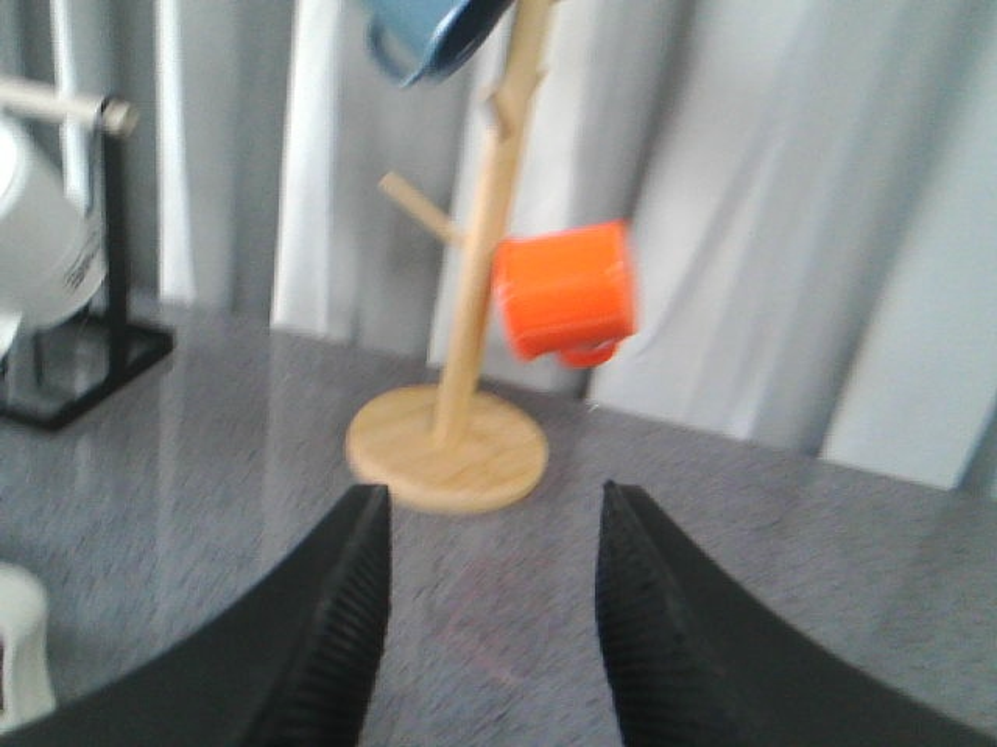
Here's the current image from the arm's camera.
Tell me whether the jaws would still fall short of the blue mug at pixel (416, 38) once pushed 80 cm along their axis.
no
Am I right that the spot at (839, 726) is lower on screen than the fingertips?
yes
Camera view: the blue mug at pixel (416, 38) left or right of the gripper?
left
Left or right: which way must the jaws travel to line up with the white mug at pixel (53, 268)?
left
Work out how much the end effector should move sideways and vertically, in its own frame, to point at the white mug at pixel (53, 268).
left 25.6 cm; down 3.7 cm
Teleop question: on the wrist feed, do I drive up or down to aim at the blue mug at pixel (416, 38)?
up
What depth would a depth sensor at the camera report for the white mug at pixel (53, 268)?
about 44.1 cm
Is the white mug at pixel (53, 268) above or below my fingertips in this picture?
above
